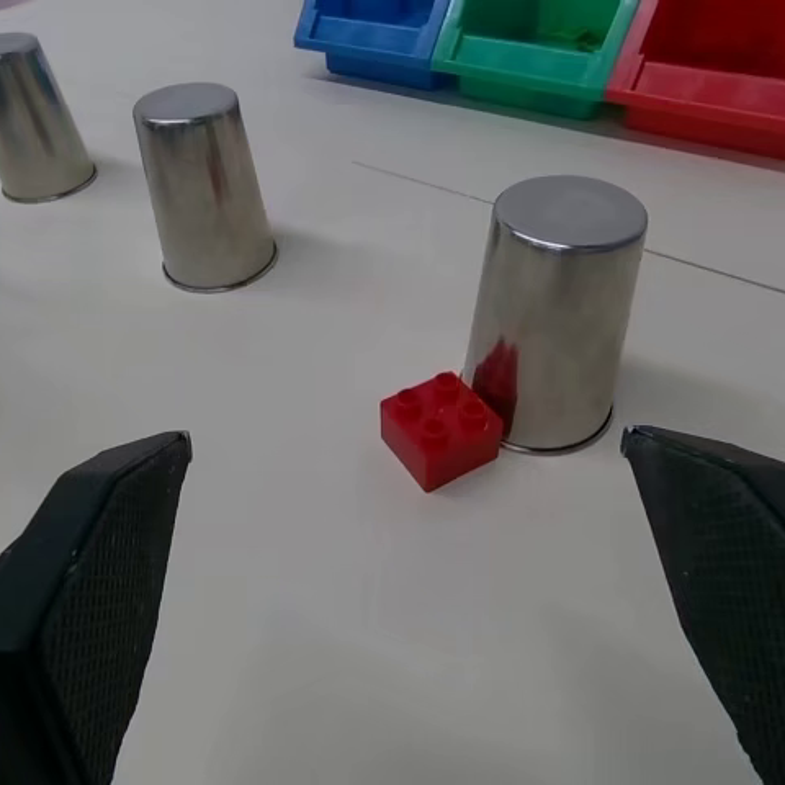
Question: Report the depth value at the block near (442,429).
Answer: 214 millimeters

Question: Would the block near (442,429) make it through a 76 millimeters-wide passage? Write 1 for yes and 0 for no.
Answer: 1

